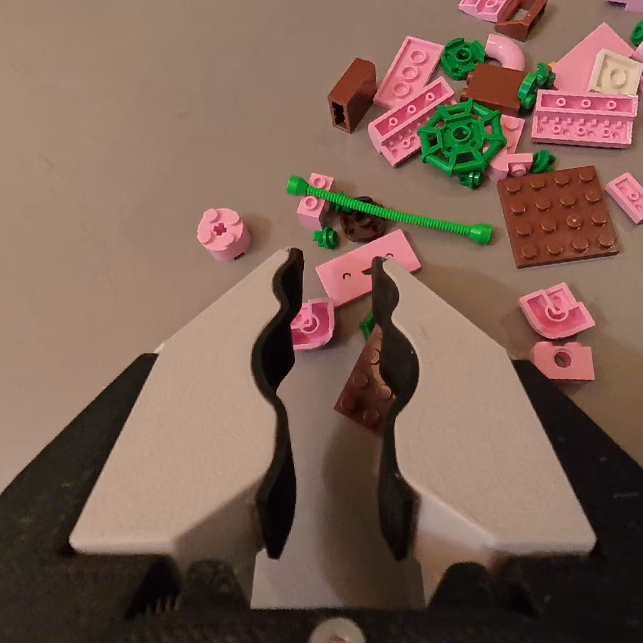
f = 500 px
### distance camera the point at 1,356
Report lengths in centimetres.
18.1 cm.

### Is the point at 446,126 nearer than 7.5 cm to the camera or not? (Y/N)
N.

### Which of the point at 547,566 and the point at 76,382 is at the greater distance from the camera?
The point at 76,382.

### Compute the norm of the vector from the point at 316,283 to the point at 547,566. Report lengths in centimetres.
12.0 cm.

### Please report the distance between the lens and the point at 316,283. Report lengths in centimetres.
17.0 cm.

